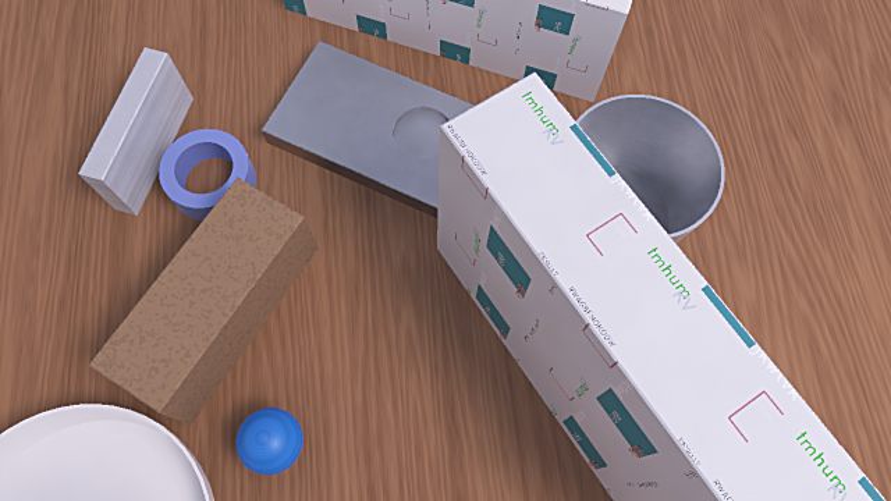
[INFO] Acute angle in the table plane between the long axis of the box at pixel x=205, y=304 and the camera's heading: 28 deg
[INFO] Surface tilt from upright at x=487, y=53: 0 deg
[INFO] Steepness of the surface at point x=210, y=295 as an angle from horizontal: 0 deg
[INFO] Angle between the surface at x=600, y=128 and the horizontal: 85 deg
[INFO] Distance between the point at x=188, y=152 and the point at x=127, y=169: 3 centimeters
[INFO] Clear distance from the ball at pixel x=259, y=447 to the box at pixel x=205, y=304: 3 centimeters
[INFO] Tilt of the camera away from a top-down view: 20 deg
